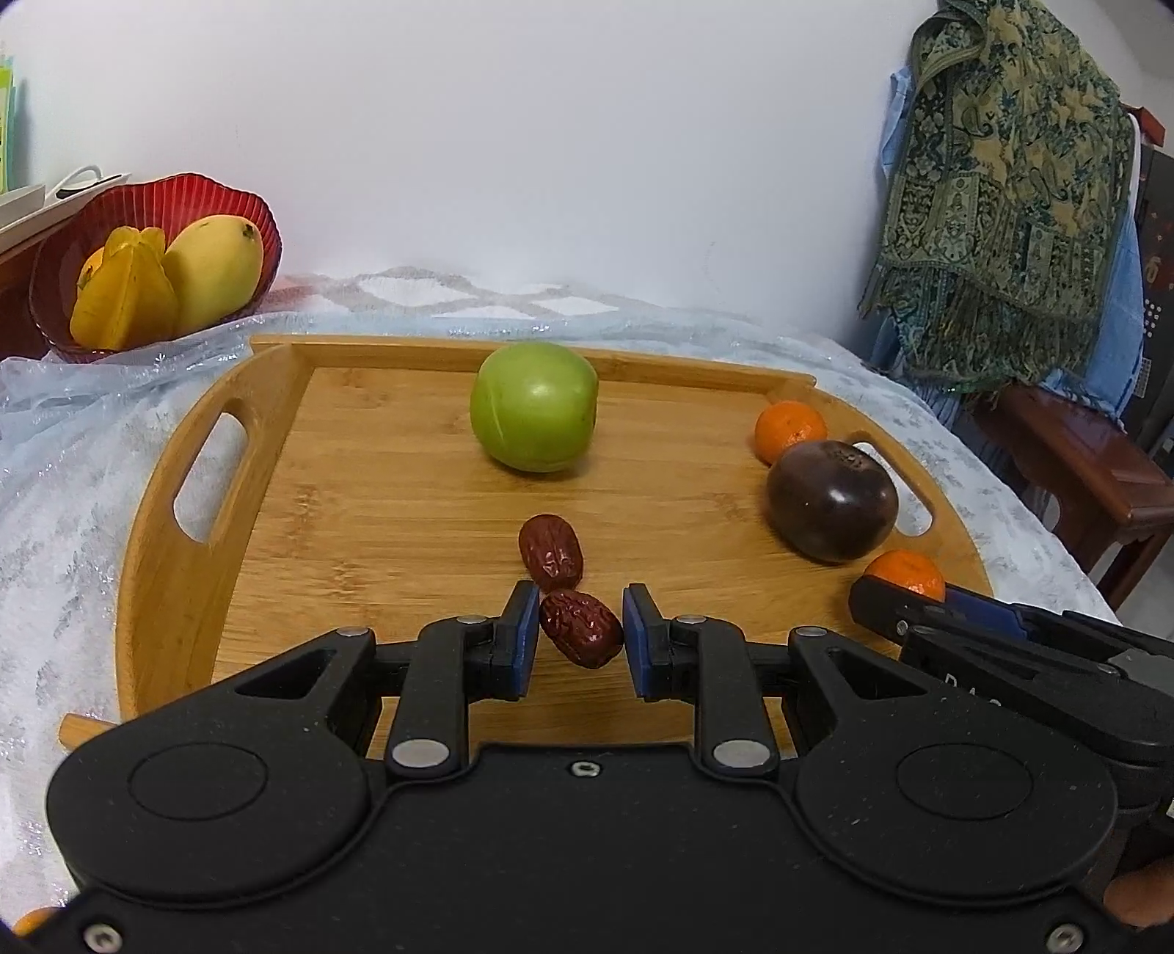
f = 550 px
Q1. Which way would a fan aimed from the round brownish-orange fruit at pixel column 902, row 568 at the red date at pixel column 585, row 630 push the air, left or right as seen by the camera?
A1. left

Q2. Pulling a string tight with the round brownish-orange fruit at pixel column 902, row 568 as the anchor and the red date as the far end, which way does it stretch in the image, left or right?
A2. left

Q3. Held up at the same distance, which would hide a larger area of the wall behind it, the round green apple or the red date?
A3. the round green apple

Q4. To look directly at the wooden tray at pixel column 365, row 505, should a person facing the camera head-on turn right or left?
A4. right

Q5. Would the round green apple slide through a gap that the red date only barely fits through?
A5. no

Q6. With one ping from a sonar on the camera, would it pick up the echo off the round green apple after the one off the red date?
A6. yes

